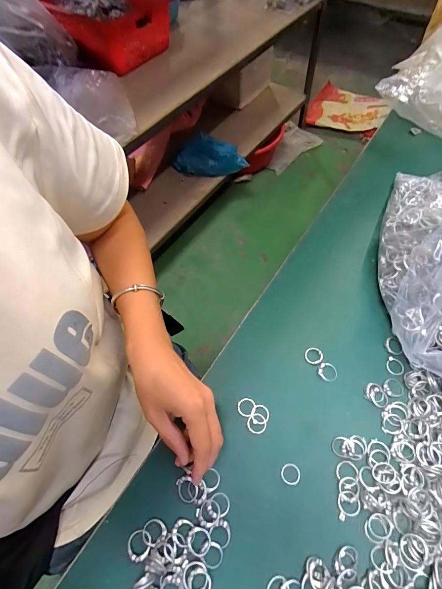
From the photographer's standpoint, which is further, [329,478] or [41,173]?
[329,478]

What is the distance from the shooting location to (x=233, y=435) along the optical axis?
0.329 metres

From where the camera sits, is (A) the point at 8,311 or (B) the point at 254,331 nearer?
(A) the point at 8,311

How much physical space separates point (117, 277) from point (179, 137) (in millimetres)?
1103

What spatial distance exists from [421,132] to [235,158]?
29.42 inches

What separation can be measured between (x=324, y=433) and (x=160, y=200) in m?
1.100

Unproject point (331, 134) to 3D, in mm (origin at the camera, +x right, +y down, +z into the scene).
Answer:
(565, -820, 1562)

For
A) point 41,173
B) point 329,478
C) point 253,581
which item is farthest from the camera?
point 329,478

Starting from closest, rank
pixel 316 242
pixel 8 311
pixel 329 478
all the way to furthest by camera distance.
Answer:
1. pixel 8 311
2. pixel 329 478
3. pixel 316 242

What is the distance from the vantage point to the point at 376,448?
0.314 metres

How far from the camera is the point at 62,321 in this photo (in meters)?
0.216

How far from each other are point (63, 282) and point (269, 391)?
0.799 ft

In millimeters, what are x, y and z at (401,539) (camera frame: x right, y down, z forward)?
(165, 223, 278)

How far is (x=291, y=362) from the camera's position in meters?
0.366

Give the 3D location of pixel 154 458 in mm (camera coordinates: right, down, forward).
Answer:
(-68, 169, 315)

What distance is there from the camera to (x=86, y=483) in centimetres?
36.9

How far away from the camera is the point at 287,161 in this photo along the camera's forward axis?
4.811 ft

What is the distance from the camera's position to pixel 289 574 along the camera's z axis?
0.881 feet

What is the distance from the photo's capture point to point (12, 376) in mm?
194

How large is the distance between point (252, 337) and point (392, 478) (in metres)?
0.197

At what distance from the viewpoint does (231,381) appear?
13.96 inches

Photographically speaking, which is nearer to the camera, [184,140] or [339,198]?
[339,198]

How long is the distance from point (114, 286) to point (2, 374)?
0.172 meters
